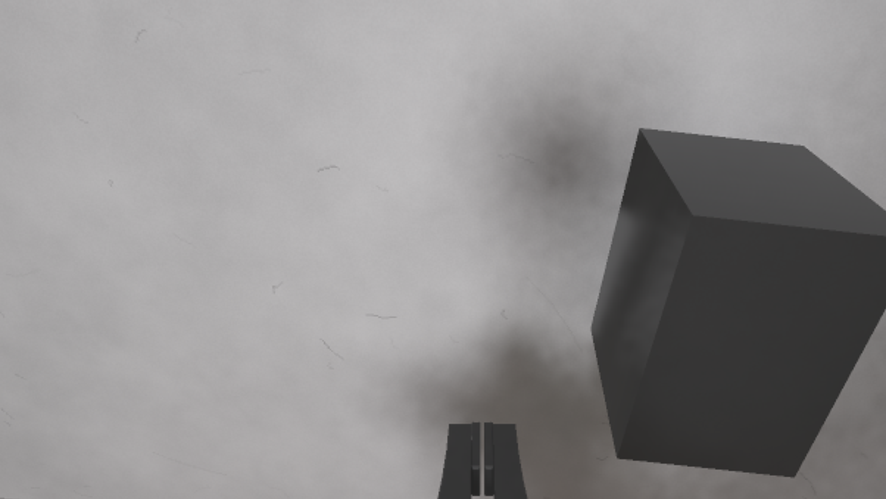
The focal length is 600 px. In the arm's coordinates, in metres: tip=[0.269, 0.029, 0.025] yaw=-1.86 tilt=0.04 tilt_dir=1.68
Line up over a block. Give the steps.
Block: at (738, 301)
Spot straight below the gripper: (491, 244)
Gap right in the picture ≈ 0.067 m
Gap up in the picture ≈ 0.021 m, ignoring height (the point only appears below the landing spot because of the viewpoint)
Picture right, in the arm's axes = (cos(yaw), sin(yaw)) = (cos(-1.86), sin(-1.86)) = (-0.285, -0.958)
Picture up, in the arm's axes = (-sin(yaw), cos(yaw)) = (0.958, -0.285)
Move = gap right × picture right + gap up × picture up = 0.067 × (-0.285, -0.958) + 0.021 × (0.958, -0.285) = (0.001, -0.070) m
Goal = tip + move = (0.269, 0.029) + (0.001, -0.070) = (0.270, -0.041) m
Distance to move = √(0.001² + (-0.070)²) = 0.070 m
Lined up before moving (within 0.02 m)? 0.070 ≥ 0.02, so no
